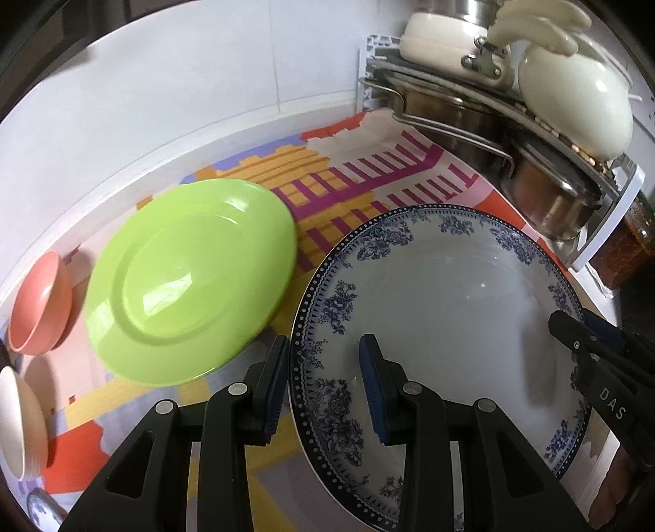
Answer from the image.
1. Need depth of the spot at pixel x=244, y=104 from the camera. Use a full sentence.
The distance from the camera to the spot at pixel x=244, y=104 is 25.5 cm.
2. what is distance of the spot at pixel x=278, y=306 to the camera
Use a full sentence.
The z-distance from the camera to the spot at pixel x=278, y=306 is 17.5 cm.
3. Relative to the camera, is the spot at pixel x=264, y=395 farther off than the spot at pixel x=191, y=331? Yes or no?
no
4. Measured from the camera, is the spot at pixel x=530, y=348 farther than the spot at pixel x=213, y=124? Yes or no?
no
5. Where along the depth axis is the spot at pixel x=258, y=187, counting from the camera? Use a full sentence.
Relative to the camera, the spot at pixel x=258, y=187 sits at a depth of 22.5 cm.
